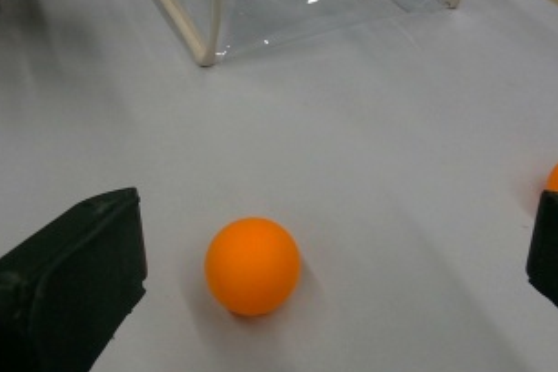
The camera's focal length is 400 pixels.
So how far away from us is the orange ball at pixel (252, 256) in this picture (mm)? Looking through the camera, the orange ball at pixel (252, 256) is about 151 mm away.
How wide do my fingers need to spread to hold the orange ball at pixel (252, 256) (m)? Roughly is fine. In reality, the orange ball at pixel (252, 256) is 0.04 m wide.
